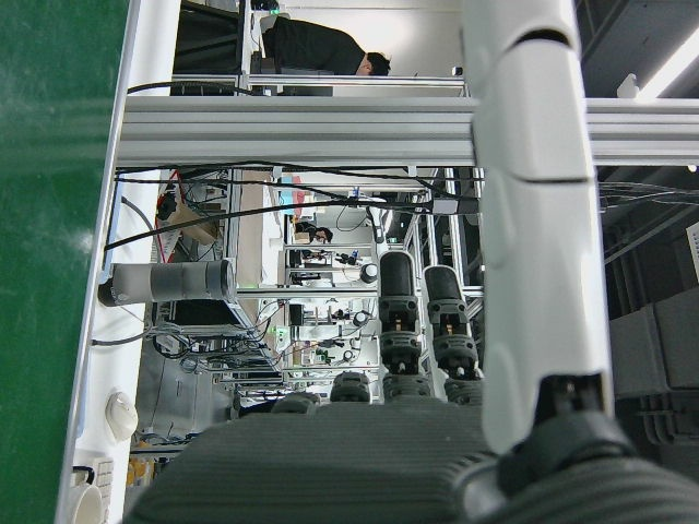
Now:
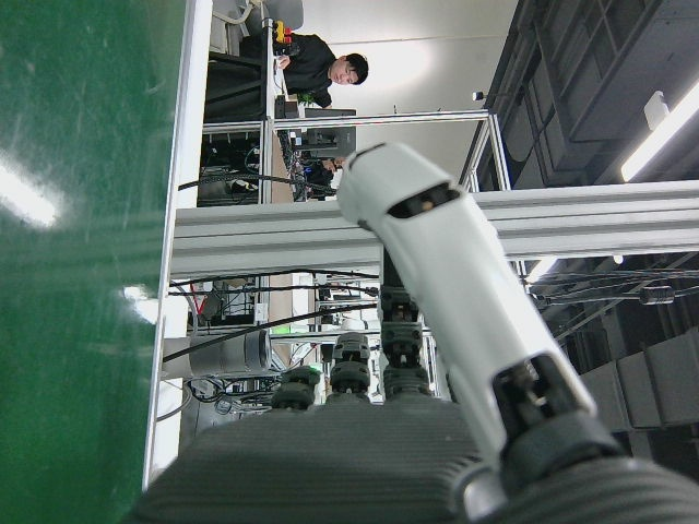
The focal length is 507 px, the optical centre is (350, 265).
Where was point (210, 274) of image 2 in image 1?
[166, 162]
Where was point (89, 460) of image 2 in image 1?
[27, 229]
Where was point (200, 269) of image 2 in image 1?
[154, 154]
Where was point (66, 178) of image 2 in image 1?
out of view
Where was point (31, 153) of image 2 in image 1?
out of view
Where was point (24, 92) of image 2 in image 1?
out of view
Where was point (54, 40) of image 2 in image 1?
out of view
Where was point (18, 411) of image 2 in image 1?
out of view
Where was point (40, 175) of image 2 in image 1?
out of view
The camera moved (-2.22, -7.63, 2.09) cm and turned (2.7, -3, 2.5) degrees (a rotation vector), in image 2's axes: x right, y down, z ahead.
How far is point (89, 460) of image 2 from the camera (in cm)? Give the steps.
Same point in image 1: (27, 229)
Lens distortion: small
Corrected for the turn = (27, 229) rotated by (-2.7, 3, -2.5) degrees = (63, 267)
Shift in y = 267 - 460 = -193 px
Pixels from centre = 267 - 265 = 2 px
Depth = (focal length * move down - pixels from centre * move ahead) / shift = (507 * (-7.63) - 2 * 2.09) / (-193) = (-3868.41 - 4.18) / (-193) = -3872.59 / (-193) = 20.1 cm
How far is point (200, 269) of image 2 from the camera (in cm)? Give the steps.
Same point in image 1: (154, 154)
Lens distortion: small
Corrected for the turn = (154, 154) rotated by (-2.7, 3, -2.5) degrees = (181, 188)
Shift in y = 188 - 269 = -81 px
Pixels from centre = 188 - 265 = -77 px
Depth = (focal length * move down - pixels from centre * move ahead) / shift = (507 * (-7.63) - (-77) * 2.09) / (-81) = (-3868.41 - (-160.93)) / (-81) = -3707.48 / (-81) = 45.8 cm
